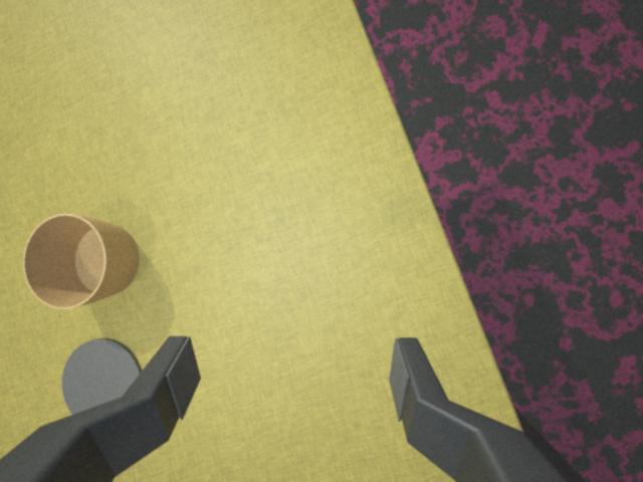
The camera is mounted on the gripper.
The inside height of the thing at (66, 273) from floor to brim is 1.6 inches.
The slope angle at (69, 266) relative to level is 79°.
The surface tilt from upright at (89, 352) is 90°.
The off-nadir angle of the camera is 8°.
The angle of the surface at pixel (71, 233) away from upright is 9°.
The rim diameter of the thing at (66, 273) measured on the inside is 3.0 inches.
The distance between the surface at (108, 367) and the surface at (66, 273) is 3.9 inches.
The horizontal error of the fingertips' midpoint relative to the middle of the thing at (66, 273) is 9.0 inches.
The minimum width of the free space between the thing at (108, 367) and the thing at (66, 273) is 1.6 inches.
